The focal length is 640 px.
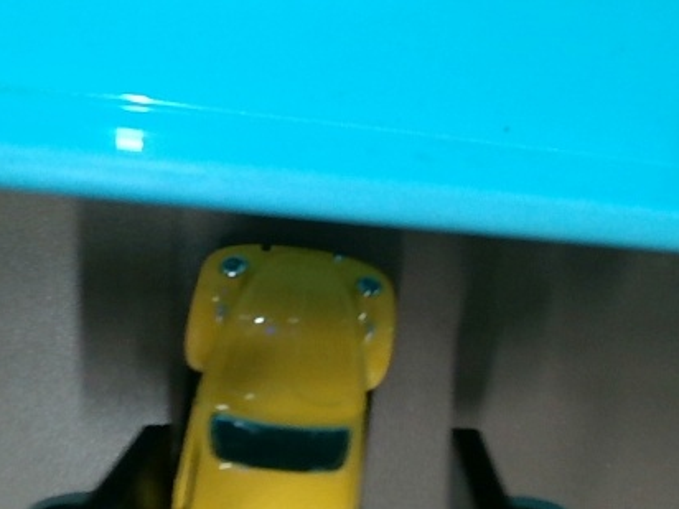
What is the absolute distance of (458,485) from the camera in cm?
13.9

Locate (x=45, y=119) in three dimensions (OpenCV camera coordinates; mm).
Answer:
(-62, -28, 134)

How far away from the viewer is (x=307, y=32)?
14.9 cm

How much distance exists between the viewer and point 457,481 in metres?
0.14

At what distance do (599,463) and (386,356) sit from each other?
0.08 meters

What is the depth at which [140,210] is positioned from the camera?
153 mm

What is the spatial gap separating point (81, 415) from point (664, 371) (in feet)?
0.51

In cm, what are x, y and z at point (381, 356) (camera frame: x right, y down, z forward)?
(1.0, 2.3, 14.8)

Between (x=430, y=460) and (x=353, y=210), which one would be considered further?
(x=430, y=460)

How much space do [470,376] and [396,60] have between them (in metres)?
0.08

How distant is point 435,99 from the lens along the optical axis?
0.507 feet

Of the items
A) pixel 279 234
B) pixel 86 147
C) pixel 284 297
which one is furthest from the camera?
pixel 279 234

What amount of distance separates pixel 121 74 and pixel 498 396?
12.5 cm

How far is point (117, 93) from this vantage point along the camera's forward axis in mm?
147

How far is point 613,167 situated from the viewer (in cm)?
16.0

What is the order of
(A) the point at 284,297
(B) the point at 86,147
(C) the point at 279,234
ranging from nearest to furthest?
(B) the point at 86,147, (A) the point at 284,297, (C) the point at 279,234

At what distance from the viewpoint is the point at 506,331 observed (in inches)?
6.61

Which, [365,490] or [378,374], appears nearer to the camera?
[378,374]

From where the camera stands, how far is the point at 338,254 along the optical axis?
160 mm

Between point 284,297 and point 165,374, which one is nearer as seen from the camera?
point 284,297

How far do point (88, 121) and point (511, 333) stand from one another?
11.6 cm

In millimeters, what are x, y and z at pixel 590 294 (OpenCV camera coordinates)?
(67, 10, 168)

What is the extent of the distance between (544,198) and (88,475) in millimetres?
138
